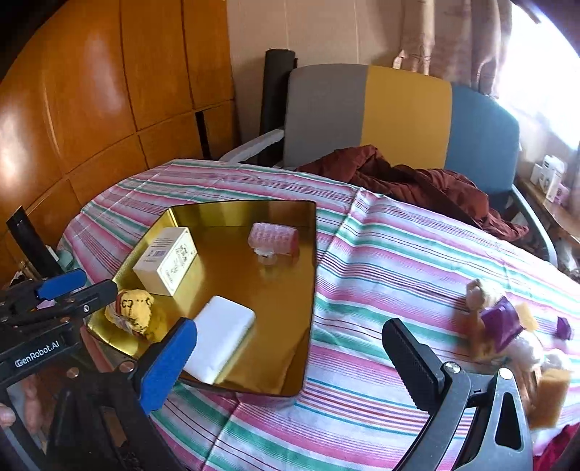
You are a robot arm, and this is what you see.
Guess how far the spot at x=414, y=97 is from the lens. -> About 634 mm.
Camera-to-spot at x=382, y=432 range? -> About 149 mm.
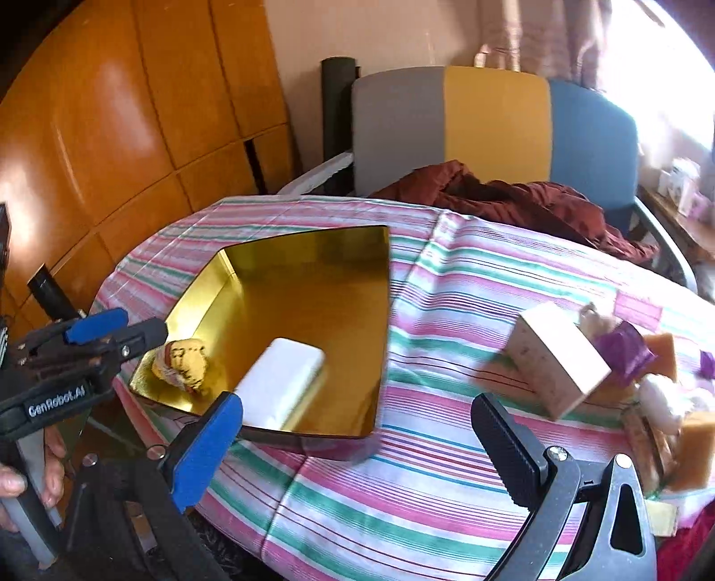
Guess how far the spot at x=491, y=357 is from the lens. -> About 248 mm.
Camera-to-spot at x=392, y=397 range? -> About 238 mm.
